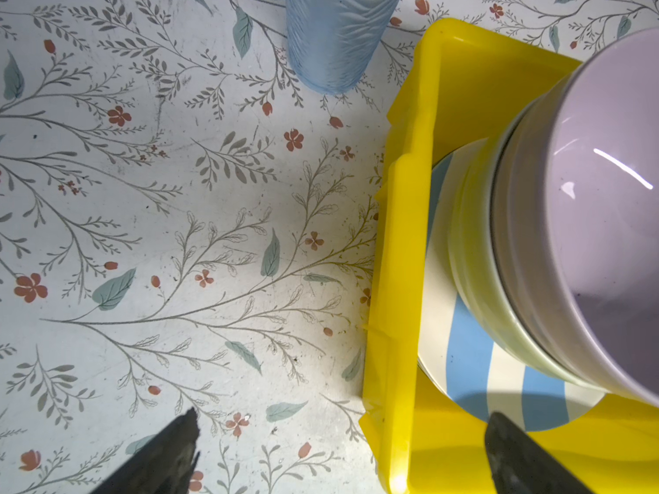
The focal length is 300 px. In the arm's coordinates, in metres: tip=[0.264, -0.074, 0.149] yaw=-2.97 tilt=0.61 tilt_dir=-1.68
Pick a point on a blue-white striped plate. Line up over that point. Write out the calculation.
Blue-white striped plate: pixel (484, 379)
Going straight down, the gripper lands at: (301, 354)
Error right in the image ≈ 0.124 m
Error up in the image ≈ -0.013 m
Image right, in the arm's axes = (cos(yaw), sin(yaw)) = (cos(-2.97), sin(-2.97)) = (-0.985, -0.171)
Image up, in the arm's axes = (-sin(yaw), cos(yaw)) = (0.171, -0.985)
Move = error right * image right + error up * image up = 0.124 * (-0.985, -0.171) + (-0.013) * (0.171, -0.985) = (-0.124, -0.008) m
New position = tip + move = (0.264, -0.074) + (-0.124, -0.008) = (0.140, -0.082) m
Distance to move = sqrt((-0.124)^2 + (-0.008)^2) = 0.124 m
Lined up before the move (within 0.02 m)? 0.124 >= 0.02, so no
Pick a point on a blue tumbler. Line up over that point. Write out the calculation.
Blue tumbler: pixel (336, 29)
Going straight down, the gripper lands at: (301, 354)
Error right in the image ≈ 0.013 m
Error up in the image ≈ 0.193 m
Image right, in the arm's axes = (cos(yaw), sin(yaw)) = (cos(-2.97), sin(-2.97)) = (-0.985, -0.171)
Image up, in the arm's axes = (-sin(yaw), cos(yaw)) = (0.171, -0.985)
Move = error right * image right + error up * image up = 0.013 * (-0.985, -0.171) + 0.193 * (0.171, -0.985) = (0.020, -0.192) m
New position = tip + move = (0.264, -0.074) + (0.020, -0.192) = (0.284, -0.266) m
Distance to move = sqrt(0.020^2 + (-0.192)^2) = 0.193 m
Lined up before the move (within 0.02 m)? 0.193 >= 0.02, so no
